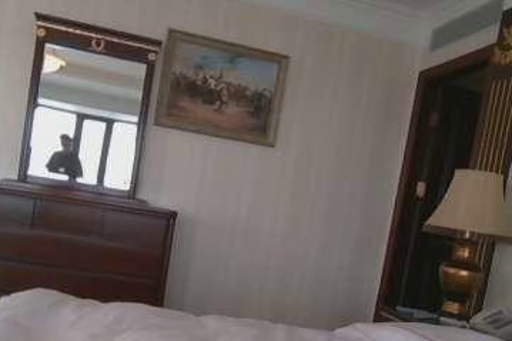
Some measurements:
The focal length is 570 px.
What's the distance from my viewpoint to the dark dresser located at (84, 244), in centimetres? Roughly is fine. 306
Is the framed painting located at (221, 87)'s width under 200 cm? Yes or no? yes
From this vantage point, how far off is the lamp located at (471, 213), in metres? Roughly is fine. 2.60
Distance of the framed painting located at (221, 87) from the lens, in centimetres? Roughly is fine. 359
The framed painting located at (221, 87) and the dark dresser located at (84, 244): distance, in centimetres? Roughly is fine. 135
